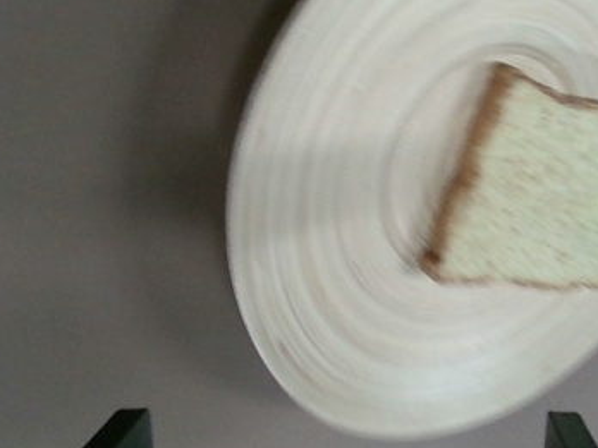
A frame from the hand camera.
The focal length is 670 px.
From the viewpoint of this photo, pixel (86, 83) is 26.5 centimeters away.
Measured from the camera, pixel (35, 215) is 27.9 centimeters away.
The camera is separated from pixel (267, 357) by 31.0 centimeters.
The camera sees pixel (74, 423) at a depth of 32.7 centimeters.
Measured in 3D, the distance from pixel (74, 423) to pixel (322, 84) is 19.4 centimeters.
